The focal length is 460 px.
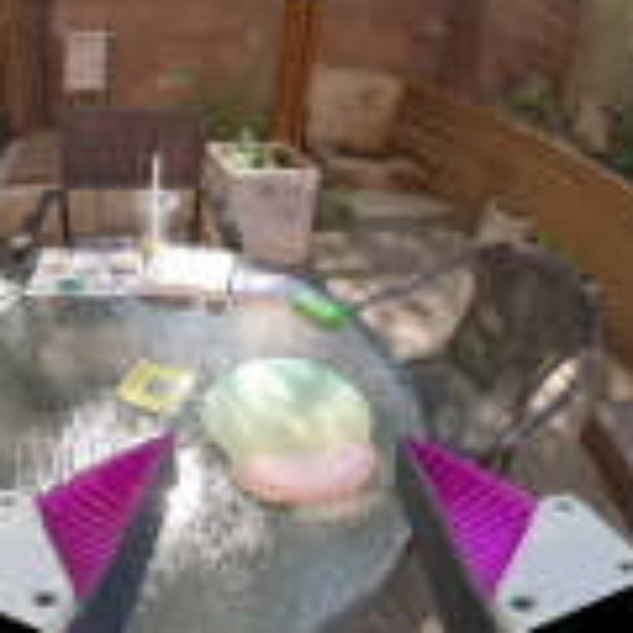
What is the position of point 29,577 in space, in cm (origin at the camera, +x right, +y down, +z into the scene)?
(-5.7, 5.6, 6.9)

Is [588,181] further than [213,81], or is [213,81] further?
[213,81]

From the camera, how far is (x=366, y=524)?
498mm

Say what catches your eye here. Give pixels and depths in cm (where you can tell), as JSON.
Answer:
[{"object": "round glass patio table", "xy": [13, 424]}, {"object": "clear box", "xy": [192, 276]}, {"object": "planter", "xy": [266, 197], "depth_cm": 204.4}]

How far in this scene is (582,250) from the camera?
7.921 feet

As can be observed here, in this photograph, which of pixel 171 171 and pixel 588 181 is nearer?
pixel 171 171

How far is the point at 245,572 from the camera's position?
1.400 ft

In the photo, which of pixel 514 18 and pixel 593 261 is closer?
pixel 593 261

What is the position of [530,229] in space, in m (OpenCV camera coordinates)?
(1.366, -0.522, 2.675)

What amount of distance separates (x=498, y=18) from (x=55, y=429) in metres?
5.029

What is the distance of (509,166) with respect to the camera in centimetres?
281.5

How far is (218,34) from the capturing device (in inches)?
119.16

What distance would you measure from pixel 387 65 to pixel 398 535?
407.8 centimetres

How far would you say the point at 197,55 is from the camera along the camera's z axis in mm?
3067

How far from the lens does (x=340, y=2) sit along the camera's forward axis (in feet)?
10.382

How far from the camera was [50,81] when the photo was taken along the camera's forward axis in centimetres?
269.5

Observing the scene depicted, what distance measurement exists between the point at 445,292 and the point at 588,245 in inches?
37.76

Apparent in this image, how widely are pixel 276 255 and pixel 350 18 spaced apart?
2.457 m
